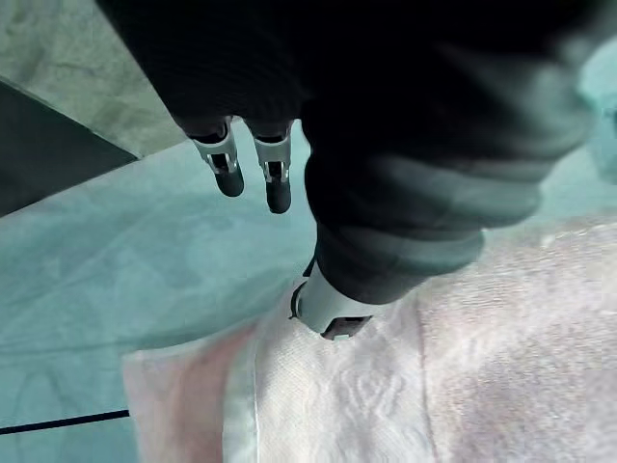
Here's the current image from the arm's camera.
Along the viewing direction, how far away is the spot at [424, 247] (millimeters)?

61 millimeters

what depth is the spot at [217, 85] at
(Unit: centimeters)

7.6 centimeters

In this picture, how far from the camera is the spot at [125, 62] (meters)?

0.143 meters

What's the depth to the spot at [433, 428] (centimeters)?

15.7 centimeters

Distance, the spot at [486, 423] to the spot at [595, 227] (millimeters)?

122 millimeters

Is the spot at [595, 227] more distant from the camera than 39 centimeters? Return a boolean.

false

